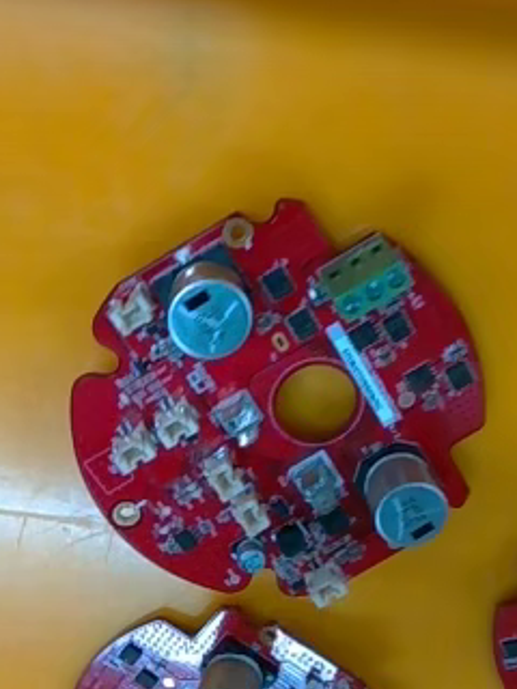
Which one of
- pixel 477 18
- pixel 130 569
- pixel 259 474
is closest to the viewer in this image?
pixel 477 18

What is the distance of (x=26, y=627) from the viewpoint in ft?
0.76

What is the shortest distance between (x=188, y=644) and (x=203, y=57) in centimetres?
14.9

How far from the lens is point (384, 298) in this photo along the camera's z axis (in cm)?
16.6

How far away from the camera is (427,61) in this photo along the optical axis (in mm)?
164

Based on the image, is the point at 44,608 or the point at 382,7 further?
the point at 44,608

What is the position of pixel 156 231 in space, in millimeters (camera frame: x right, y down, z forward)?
(-22, -24, 182)

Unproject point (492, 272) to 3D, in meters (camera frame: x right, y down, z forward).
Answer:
(0.051, -0.016, 0.182)

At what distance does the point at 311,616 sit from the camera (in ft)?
0.74

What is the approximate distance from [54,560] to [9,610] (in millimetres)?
22

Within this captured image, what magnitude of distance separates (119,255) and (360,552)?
0.09 metres

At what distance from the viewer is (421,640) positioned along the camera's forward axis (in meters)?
0.23

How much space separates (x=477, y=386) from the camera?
0.19 metres

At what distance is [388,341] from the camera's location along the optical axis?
185 millimetres

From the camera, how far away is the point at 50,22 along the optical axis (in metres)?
0.17

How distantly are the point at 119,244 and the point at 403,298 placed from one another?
6.2 centimetres

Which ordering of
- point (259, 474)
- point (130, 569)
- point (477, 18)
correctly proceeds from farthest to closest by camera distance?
point (130, 569), point (259, 474), point (477, 18)

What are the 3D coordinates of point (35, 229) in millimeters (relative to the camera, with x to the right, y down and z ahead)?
(-48, -25, 183)

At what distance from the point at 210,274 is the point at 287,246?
21 mm

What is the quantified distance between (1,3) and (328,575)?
0.14m

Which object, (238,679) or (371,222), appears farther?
(238,679)

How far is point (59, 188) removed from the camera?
0.18 metres

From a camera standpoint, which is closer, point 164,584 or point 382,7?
point 382,7
